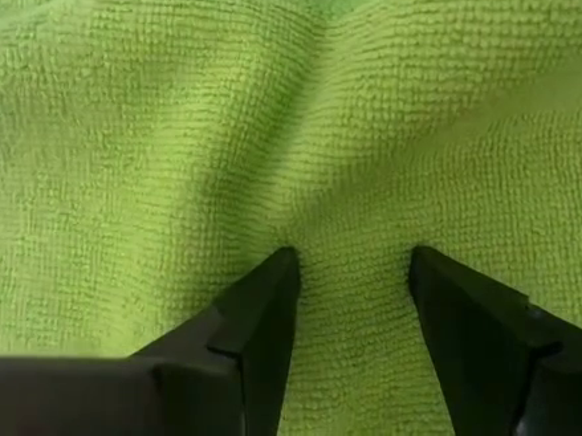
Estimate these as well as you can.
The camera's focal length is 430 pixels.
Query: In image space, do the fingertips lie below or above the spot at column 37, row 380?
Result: above
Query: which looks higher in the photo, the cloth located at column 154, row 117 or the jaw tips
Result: the cloth located at column 154, row 117
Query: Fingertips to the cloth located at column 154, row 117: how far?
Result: roughly 68 millimeters
